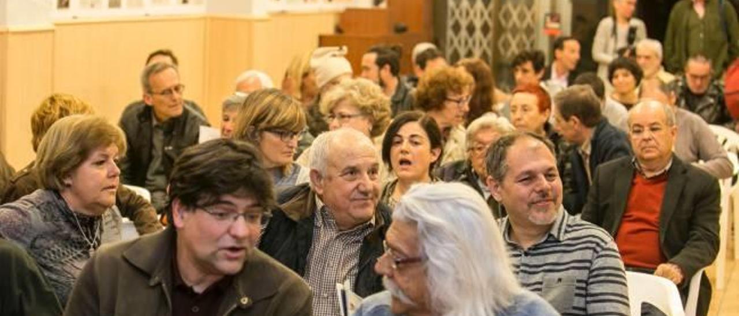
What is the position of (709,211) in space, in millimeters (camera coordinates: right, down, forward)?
(1440, 228, 6617)

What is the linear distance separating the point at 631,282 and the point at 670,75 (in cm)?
756

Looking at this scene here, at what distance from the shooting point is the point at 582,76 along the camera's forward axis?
9758mm

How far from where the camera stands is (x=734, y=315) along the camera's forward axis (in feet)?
28.2

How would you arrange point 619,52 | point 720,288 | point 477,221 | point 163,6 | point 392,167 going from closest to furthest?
point 477,221 → point 392,167 → point 720,288 → point 163,6 → point 619,52

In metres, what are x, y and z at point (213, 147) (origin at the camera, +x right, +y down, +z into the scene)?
(-0.36, -0.02, 3.57)

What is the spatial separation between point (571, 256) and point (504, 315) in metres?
1.11

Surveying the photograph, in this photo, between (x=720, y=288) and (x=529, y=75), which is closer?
(x=720, y=288)

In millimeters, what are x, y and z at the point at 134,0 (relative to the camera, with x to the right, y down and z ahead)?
(-1704, -1139, 11328)

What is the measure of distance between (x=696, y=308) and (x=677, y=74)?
26.2 feet

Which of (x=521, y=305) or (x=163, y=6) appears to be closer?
(x=521, y=305)

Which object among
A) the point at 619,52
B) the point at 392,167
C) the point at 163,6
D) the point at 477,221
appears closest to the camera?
the point at 477,221

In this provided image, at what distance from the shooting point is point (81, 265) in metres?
4.89

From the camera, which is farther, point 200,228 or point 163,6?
point 163,6

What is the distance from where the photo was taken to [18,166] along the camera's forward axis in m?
9.48

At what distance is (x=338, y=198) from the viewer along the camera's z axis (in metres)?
4.94

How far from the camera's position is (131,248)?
3.64 metres

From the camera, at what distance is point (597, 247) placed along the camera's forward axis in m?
4.59

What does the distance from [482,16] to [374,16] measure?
1823 mm

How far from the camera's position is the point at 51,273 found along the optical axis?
482 cm

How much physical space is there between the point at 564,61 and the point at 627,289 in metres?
9.02

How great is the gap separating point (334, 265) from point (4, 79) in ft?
15.8

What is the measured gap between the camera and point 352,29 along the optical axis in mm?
14664
